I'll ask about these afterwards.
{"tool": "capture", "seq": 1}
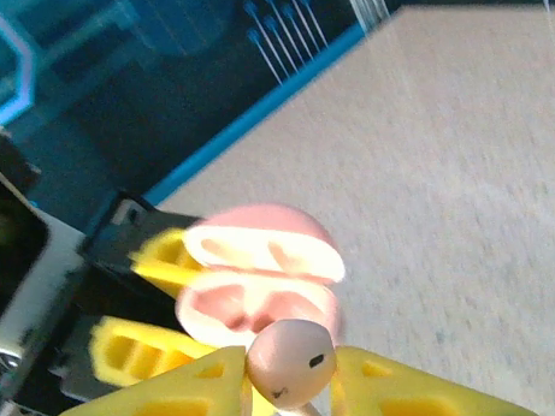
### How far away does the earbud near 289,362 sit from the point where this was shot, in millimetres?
81 mm.

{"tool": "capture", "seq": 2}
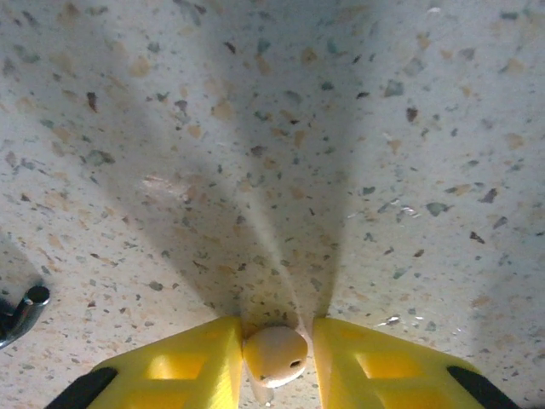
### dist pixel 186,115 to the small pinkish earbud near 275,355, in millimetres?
60 mm.

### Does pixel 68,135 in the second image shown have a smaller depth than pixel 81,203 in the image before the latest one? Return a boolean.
True

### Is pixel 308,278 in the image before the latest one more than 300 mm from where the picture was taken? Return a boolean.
False

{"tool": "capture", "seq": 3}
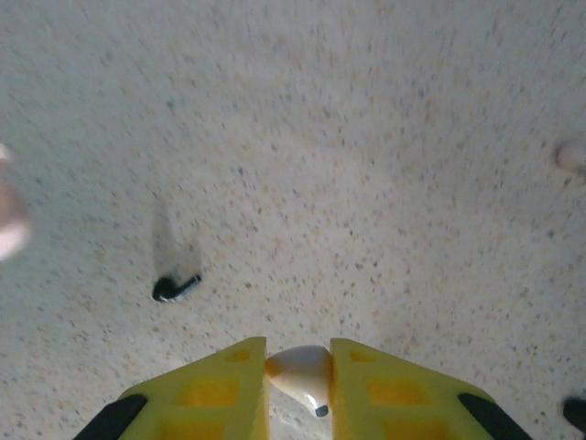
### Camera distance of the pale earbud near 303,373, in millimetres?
81 mm.

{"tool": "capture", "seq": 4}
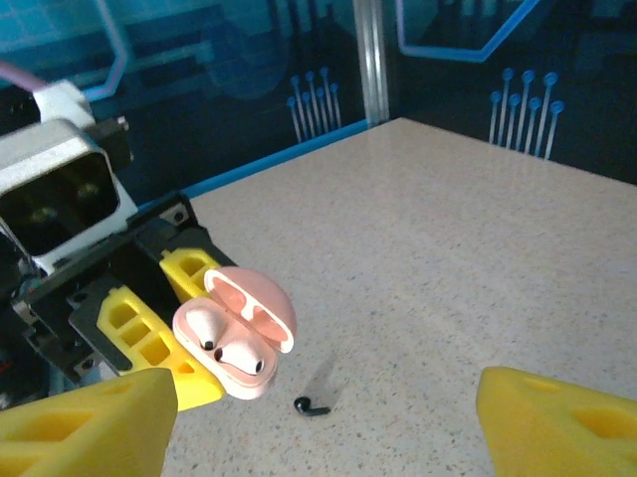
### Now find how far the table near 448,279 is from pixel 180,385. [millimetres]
356 mm.

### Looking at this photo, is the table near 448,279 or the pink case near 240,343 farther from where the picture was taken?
The table.

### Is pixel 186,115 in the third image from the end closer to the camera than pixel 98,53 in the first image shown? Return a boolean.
True

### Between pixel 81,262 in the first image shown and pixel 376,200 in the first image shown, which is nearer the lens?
Pixel 81,262 in the first image shown.

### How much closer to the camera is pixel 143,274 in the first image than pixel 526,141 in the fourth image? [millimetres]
493 mm.

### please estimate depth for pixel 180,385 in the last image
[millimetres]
154 mm.

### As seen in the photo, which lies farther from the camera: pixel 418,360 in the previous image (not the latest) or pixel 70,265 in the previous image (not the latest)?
Pixel 70,265 in the previous image (not the latest).

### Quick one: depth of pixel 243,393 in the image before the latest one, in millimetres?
64 mm.

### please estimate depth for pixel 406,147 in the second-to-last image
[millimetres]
221 mm.

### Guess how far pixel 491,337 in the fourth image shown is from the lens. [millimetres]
373 mm.

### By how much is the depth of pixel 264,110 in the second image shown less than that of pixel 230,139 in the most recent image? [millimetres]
757 mm.

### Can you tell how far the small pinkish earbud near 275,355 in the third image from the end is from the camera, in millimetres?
82 mm.

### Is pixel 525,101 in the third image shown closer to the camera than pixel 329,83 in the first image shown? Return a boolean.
True

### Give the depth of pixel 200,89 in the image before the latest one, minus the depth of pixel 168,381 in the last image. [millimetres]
156 mm.

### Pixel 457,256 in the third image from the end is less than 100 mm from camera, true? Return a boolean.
True

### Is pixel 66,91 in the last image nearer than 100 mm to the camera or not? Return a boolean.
False

